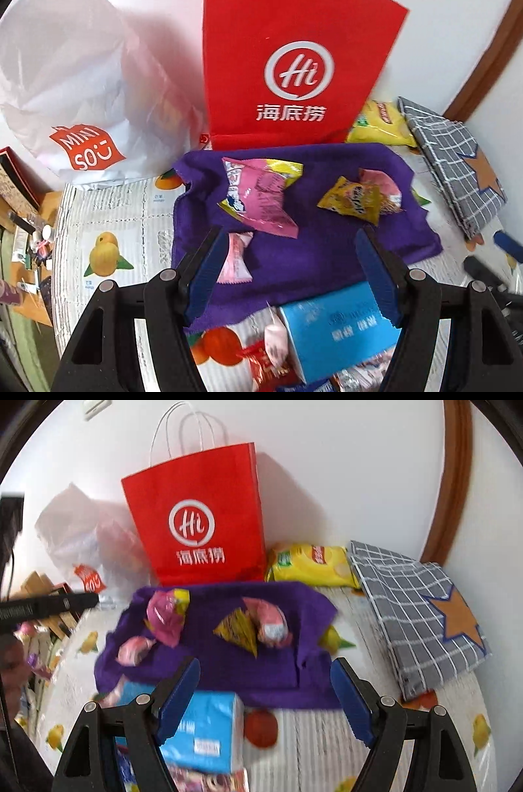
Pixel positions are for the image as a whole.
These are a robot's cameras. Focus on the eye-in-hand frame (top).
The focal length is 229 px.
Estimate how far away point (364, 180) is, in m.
0.302
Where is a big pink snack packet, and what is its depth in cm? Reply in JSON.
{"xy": [259, 198], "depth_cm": 25.3}
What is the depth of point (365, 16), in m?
0.204
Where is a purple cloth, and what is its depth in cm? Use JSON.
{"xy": [315, 258], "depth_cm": 27.6}
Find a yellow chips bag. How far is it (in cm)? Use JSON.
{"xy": [382, 124], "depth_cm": 41.9}
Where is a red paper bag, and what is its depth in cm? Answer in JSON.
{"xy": [296, 61], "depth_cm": 24.3}
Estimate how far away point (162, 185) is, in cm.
29.6
